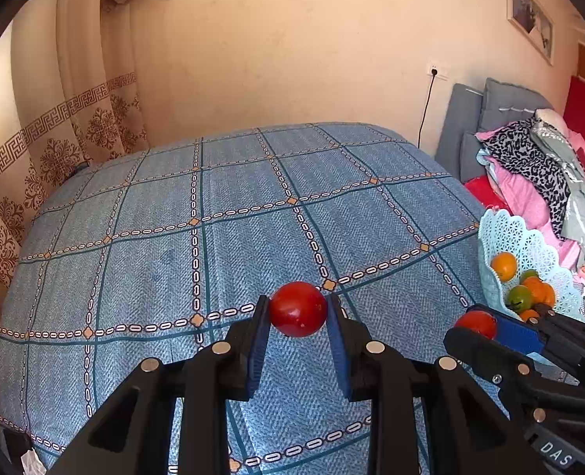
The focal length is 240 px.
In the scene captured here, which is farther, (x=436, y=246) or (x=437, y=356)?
(x=436, y=246)

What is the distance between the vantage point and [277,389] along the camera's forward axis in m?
0.158

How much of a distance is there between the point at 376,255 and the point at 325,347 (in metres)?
0.116

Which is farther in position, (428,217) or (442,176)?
(442,176)

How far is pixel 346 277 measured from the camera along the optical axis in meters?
0.232

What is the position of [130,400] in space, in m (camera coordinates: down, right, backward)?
(0.050, -0.050, -0.049)

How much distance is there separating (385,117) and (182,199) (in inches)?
48.80

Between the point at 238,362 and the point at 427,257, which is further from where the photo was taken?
the point at 427,257

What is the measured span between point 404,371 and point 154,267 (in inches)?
9.87

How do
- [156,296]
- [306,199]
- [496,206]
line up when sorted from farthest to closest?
1. [496,206]
2. [306,199]
3. [156,296]

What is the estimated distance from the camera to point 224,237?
0.867 ft

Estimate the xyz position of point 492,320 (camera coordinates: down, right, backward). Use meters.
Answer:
(0.046, 0.111, -0.094)

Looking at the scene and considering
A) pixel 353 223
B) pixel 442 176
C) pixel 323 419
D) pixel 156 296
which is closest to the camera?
pixel 323 419

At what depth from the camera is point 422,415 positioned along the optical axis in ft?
0.440

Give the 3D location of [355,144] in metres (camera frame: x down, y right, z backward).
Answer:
(-0.181, 0.120, -0.431)

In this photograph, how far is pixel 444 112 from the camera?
1.158m

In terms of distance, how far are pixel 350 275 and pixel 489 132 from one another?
155.4cm

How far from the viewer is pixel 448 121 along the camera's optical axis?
1.166m

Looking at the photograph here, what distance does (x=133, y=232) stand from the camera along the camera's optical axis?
25.8cm

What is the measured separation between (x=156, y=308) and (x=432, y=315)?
0.265 m

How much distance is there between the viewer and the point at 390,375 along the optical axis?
62 millimetres

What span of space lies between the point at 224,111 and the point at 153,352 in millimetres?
1060

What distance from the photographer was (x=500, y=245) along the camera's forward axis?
0.232m
